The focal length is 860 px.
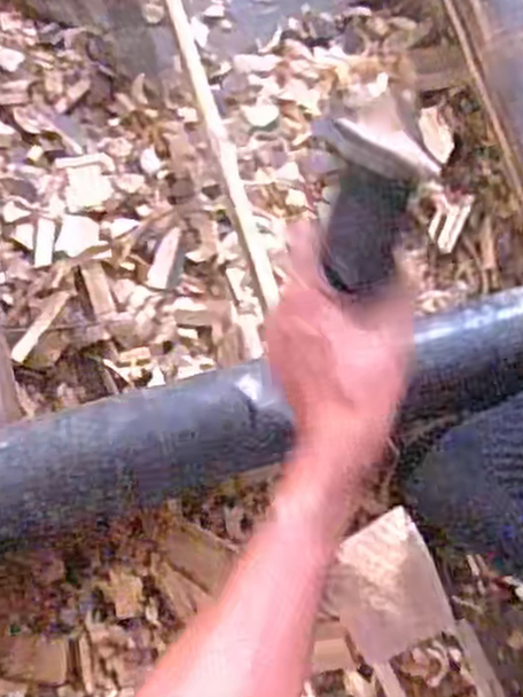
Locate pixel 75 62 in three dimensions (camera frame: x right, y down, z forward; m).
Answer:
(-0.148, -0.226, 0.676)

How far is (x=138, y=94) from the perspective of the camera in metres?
0.674

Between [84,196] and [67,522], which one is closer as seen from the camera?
[67,522]

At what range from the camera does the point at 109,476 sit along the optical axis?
57.3 cm

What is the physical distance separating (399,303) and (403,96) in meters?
0.283

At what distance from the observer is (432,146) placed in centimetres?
66.5

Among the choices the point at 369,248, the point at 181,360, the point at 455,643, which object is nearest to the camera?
the point at 369,248

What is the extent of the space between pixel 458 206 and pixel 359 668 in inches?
13.34

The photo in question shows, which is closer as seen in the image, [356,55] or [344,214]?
[344,214]

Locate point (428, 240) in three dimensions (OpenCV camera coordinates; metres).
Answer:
(0.124, -0.081, 0.658)

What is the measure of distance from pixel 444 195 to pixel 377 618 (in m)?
0.312

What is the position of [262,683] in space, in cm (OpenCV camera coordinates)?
(0.0, 13.0, 33.3)

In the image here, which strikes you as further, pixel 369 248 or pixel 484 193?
pixel 484 193

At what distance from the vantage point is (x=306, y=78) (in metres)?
0.681

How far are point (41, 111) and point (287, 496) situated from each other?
42.0 centimetres

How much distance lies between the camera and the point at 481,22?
0.631m

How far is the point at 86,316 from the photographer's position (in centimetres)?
62.0

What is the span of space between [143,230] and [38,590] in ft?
0.880

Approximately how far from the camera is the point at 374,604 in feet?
1.788

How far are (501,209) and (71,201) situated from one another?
325mm

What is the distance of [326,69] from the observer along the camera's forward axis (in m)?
0.683

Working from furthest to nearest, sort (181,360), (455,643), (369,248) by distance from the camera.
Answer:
(181,360)
(455,643)
(369,248)

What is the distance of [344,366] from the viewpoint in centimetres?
42.2
